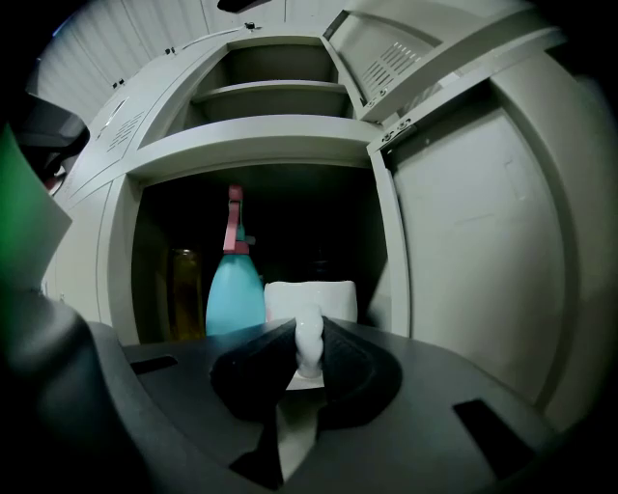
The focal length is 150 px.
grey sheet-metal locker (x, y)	(261,144)
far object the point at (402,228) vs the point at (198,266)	point at (198,266)
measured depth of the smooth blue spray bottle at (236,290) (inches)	5.3
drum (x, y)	Not found.
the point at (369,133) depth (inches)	4.0
